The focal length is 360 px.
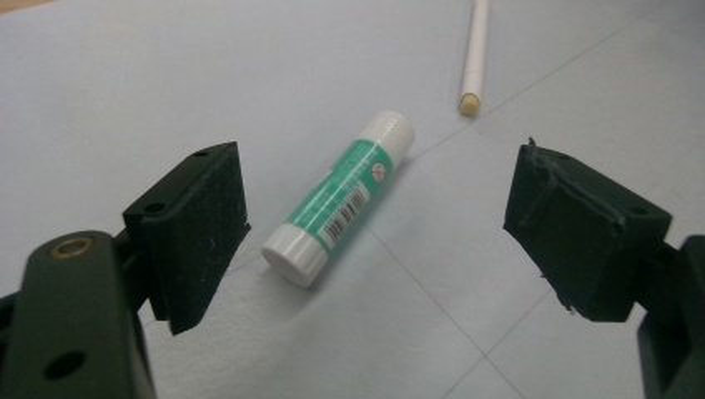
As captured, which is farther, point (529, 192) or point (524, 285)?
point (524, 285)

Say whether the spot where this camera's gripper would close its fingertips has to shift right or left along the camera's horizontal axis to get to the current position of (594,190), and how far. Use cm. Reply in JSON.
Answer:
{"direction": "right", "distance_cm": 4.7}

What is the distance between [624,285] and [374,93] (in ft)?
0.610

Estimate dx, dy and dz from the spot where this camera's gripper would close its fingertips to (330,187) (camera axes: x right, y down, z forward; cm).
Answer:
(-1.5, -0.1, 5.1)

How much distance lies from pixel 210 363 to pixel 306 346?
0.038 meters

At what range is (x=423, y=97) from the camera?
0.760 ft

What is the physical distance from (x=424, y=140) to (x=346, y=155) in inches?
2.39

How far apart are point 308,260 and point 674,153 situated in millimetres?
220

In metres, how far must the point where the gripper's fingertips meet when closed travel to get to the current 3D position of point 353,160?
0.062

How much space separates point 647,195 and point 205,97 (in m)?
0.261

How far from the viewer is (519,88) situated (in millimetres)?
238

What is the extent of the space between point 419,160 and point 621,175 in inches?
4.40

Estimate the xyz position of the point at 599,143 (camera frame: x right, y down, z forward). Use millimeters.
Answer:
(146, -33, 211)

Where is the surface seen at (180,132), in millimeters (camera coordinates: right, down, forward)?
(-100, -39, 210)

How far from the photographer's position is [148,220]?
0.070 metres

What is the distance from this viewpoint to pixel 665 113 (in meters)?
0.227

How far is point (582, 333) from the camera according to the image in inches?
5.90

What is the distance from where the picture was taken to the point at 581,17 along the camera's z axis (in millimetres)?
292

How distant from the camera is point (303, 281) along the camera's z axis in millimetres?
148

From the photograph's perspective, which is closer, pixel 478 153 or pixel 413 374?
pixel 413 374

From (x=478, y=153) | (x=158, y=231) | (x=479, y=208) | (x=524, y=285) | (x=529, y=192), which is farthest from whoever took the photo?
(x=478, y=153)

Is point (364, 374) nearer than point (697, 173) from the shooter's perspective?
Yes

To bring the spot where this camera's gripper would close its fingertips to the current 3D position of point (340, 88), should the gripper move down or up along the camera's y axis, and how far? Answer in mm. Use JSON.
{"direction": "up", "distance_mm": 67}

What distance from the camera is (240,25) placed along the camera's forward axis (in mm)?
276

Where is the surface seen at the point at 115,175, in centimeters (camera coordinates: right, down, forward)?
(-12.6, -1.3, 19.1)

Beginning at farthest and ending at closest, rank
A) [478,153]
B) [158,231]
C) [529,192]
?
[478,153] > [529,192] > [158,231]

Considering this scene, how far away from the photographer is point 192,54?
0.254 meters
